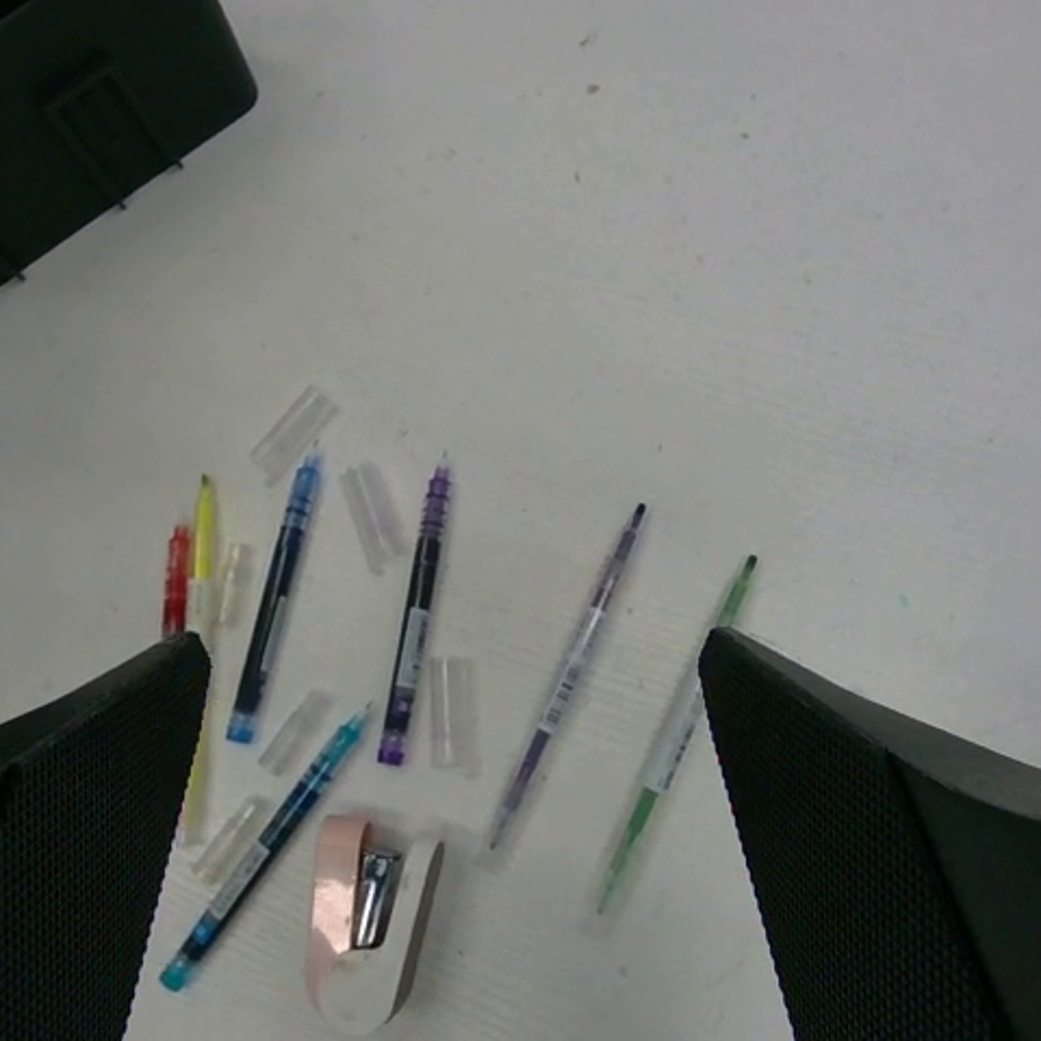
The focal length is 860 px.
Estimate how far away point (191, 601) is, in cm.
33.9
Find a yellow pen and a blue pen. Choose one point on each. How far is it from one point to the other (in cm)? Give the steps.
Yellow pen: pixel (200, 569), depth ~ 34.3 cm
Blue pen: pixel (326, 764), depth ~ 31.4 cm
Gap across the image ~ 9.0 cm
Depth gap = 34.3 - 31.4 = 2.9 cm
Distance = sqrt(gap across the image**2 + depth gap**2) = sqrt(9.0**2 + 2.9**2) = 9.5 cm
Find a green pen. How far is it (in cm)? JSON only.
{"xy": [684, 714], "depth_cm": 30.6}
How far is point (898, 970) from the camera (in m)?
0.084
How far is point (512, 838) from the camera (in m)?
0.303
